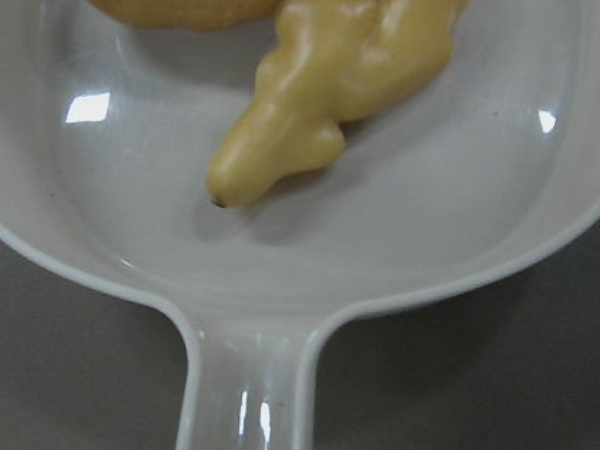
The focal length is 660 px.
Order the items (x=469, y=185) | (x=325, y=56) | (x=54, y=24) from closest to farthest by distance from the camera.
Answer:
(x=325, y=56) → (x=469, y=185) → (x=54, y=24)

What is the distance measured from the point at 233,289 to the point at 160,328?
0.094 feet

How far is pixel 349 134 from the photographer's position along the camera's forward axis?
0.795ft

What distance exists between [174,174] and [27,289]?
0.220 ft

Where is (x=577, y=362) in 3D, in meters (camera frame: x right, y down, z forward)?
(0.089, 0.044, 0.214)

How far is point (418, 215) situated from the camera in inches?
9.12

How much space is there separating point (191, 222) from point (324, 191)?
0.049 m

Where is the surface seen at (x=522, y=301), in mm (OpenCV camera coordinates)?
(74, 25, 221)

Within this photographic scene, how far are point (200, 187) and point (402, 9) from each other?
0.092 metres

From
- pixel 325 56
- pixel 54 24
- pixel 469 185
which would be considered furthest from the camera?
pixel 54 24

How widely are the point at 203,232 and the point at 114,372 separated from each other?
0.057 m

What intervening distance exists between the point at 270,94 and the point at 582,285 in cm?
12.0

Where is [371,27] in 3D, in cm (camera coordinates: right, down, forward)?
(2.3, -6.4, 22.0)

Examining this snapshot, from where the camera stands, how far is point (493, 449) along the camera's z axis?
0.208 meters

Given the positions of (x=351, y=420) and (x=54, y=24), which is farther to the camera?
(x=54, y=24)

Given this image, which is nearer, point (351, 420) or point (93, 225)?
point (351, 420)

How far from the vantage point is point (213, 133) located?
24.6 centimetres

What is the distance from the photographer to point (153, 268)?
231 mm

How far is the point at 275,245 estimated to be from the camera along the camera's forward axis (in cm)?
23.2

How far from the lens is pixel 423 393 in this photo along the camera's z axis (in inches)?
8.45

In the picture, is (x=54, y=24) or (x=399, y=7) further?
(x=54, y=24)

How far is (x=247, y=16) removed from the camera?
237mm

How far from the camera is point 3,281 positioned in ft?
0.776
